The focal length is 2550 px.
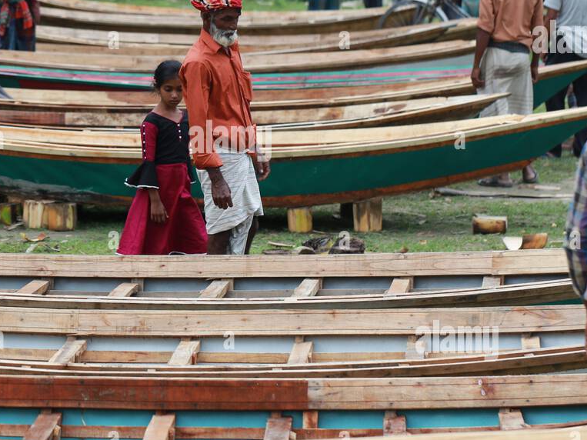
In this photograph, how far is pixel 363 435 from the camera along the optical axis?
8.61 m

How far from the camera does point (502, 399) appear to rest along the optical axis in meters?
8.62

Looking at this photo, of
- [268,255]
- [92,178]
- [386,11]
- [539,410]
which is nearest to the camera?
[539,410]

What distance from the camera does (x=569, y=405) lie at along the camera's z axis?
28.2ft

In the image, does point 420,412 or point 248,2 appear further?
point 248,2

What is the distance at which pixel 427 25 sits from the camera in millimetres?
24121

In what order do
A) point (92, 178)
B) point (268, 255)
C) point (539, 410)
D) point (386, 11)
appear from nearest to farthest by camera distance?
point (539, 410), point (268, 255), point (92, 178), point (386, 11)

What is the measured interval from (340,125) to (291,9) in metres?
16.4

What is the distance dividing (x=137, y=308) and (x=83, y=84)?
449 inches

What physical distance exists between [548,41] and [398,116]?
2161 mm

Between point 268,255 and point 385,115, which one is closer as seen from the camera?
point 268,255

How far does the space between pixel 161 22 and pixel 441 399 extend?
1848 cm

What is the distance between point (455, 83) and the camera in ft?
64.3

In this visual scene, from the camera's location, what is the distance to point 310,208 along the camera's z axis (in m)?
18.1

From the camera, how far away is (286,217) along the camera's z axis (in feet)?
60.4

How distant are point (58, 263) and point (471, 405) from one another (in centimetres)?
370

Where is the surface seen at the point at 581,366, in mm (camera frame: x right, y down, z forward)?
(1014, 517, 9046)

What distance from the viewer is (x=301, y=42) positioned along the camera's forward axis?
25234mm

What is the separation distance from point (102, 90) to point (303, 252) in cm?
794

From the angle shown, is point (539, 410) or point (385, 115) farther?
point (385, 115)

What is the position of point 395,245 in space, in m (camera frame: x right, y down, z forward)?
(0.65, 0.16, 16.37)

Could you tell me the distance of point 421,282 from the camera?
38.0ft

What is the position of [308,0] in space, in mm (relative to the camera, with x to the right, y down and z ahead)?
(189, -2830, 32878)
